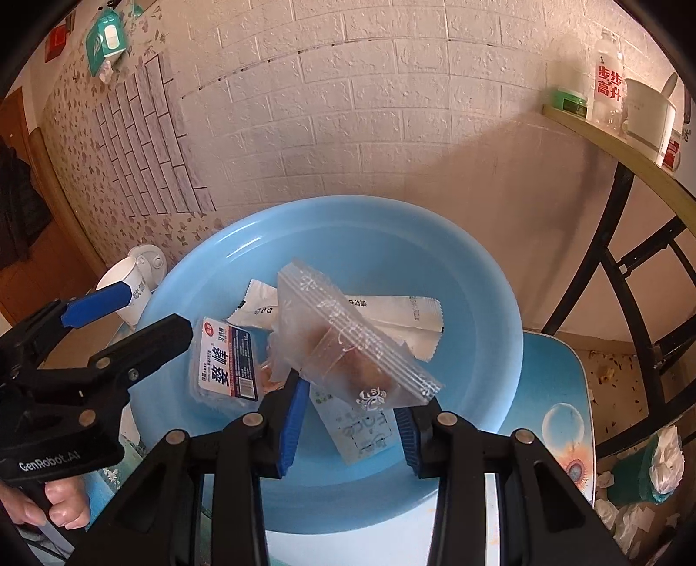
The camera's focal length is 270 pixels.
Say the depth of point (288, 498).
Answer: Depth: 8.5 centimeters.
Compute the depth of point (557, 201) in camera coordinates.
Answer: Close to 43.6 centimeters.
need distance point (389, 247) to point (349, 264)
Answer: Approximately 4.4 centimeters.
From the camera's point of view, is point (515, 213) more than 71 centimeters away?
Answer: No
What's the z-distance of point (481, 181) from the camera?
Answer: It's about 48.3 centimeters away.
